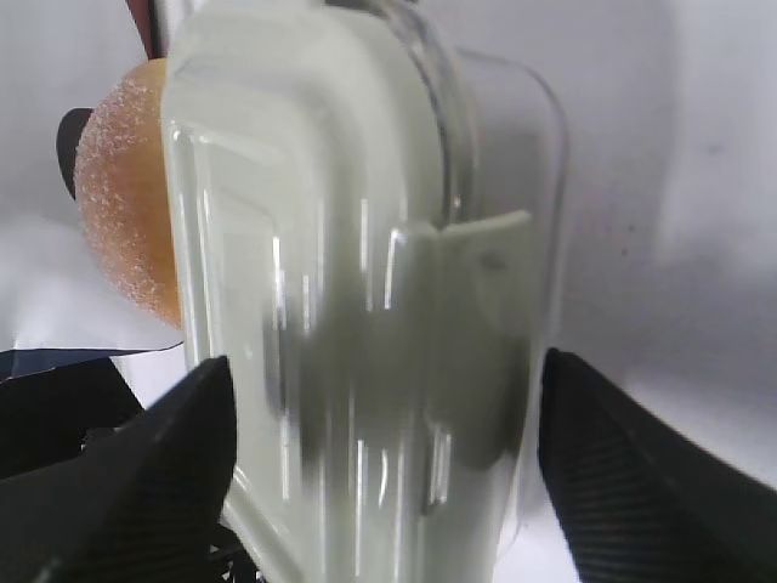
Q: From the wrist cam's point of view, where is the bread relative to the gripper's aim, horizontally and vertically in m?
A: 0.099 metres left, 0.016 metres up
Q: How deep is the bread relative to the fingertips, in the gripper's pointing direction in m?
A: approximately 0.128 metres
